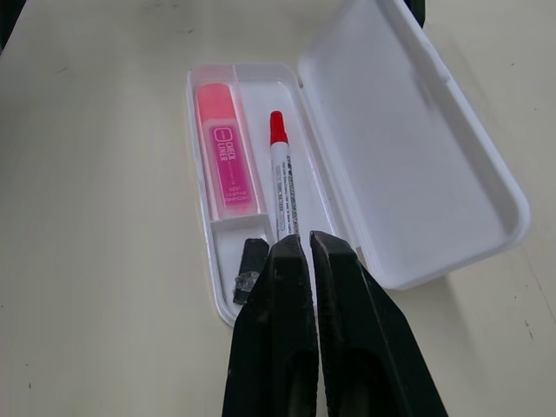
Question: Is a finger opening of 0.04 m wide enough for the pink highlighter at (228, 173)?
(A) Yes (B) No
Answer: (A) Yes

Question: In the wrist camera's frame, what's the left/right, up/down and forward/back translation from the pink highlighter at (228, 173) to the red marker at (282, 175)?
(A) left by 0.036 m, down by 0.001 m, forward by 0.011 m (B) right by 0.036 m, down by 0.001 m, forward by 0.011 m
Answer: (B) right by 0.036 m, down by 0.001 m, forward by 0.011 m

